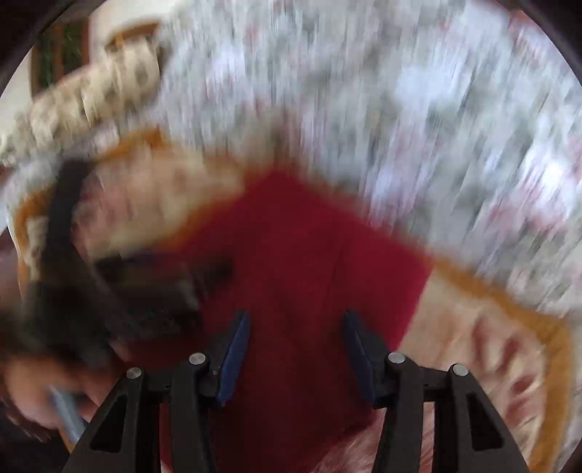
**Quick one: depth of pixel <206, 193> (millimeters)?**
Roughly 316 millimeters

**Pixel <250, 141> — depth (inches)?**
Roughly 13.6 inches

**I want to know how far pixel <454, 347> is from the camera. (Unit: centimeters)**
Roughly 16.9 centimeters

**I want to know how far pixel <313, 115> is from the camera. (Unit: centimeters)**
Roughly 27.6 centimeters

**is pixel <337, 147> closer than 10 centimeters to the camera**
Nope

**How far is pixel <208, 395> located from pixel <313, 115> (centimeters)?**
Roughly 33.5 centimeters

